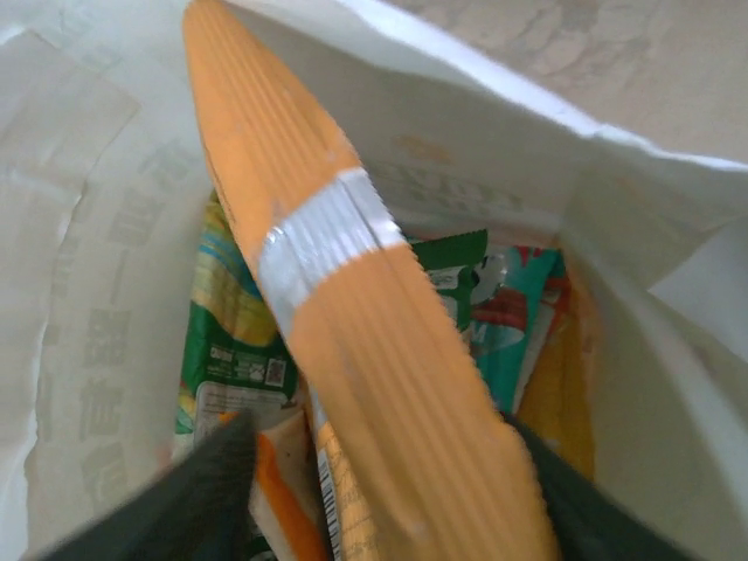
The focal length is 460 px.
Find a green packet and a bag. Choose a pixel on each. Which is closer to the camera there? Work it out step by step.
Green packet: at (448, 260), depth ≈ 19.4 cm
Bag: at (105, 187), depth ≈ 15.3 cm
Compare the depths: 15.3 < 19.4
Answer: bag
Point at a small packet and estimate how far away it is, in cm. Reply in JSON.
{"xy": [510, 275], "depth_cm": 22.0}
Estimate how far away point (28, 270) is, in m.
0.136
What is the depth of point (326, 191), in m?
0.074
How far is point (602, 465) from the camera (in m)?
0.204
